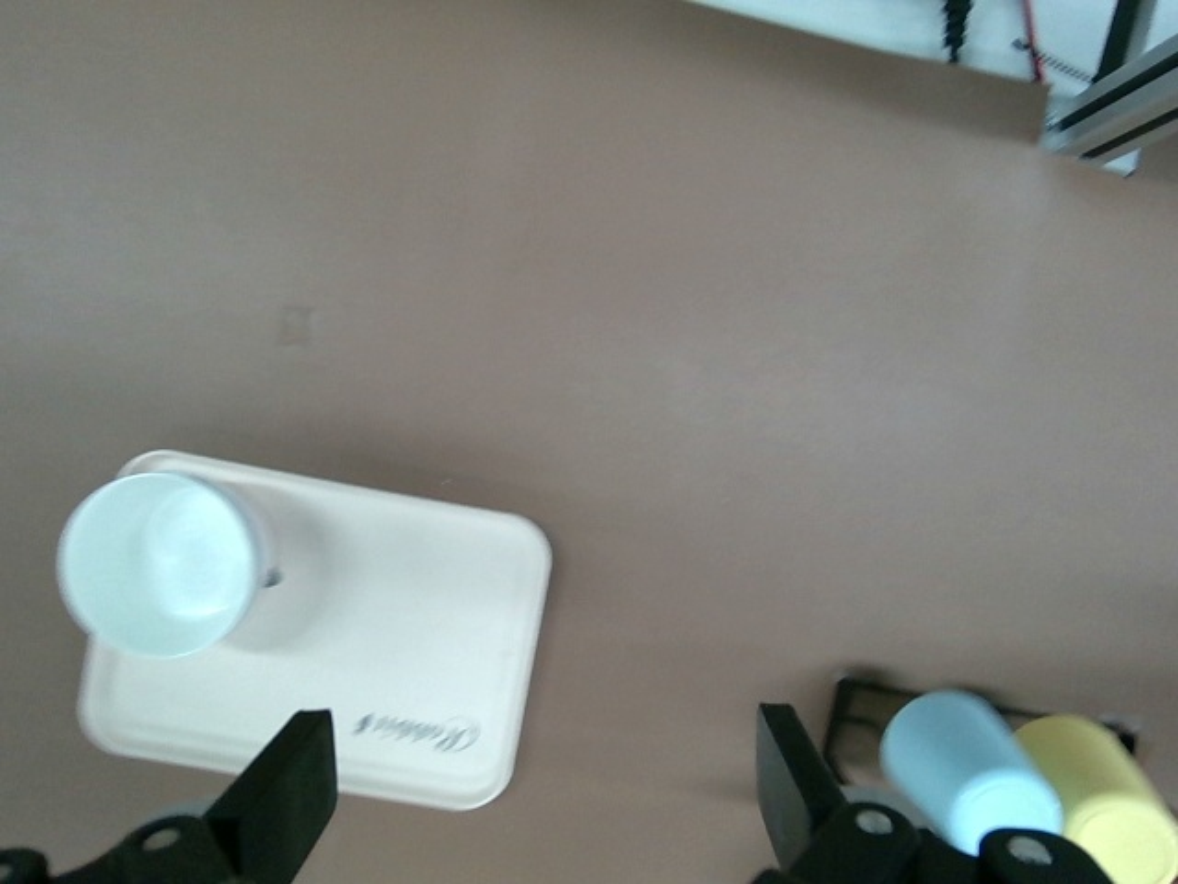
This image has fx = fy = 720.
> Please compute the straight-line distance between the tray seen at (442,608) and the pale blue cup seen at (157,562). A rough figure will do.
8 inches
> The pale blue cup less wide than 7 inches?
yes
> depth from camera for the pale blue cup
A rough figure will do.
19 inches
